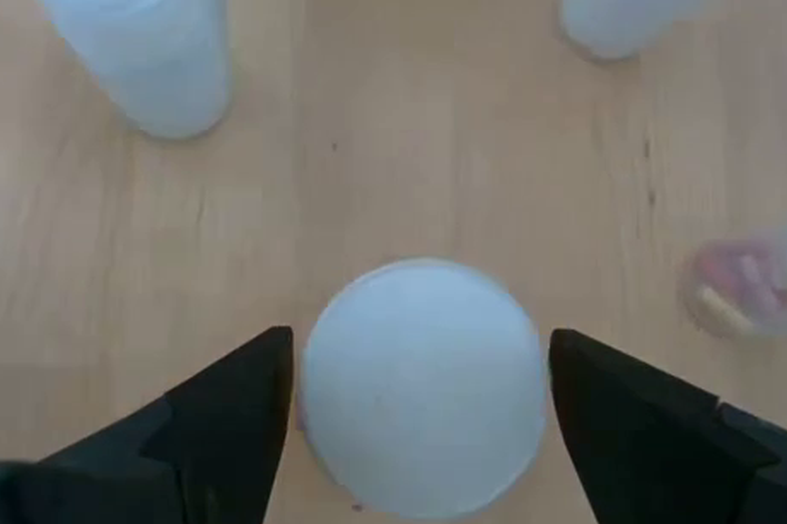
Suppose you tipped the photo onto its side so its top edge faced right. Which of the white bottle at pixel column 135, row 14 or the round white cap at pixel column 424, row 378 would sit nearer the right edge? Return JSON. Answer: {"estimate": "the white bottle"}
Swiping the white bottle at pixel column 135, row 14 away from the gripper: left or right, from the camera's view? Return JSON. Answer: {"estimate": "left"}
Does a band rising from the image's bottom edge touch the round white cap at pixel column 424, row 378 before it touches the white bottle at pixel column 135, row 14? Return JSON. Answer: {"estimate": "yes"}
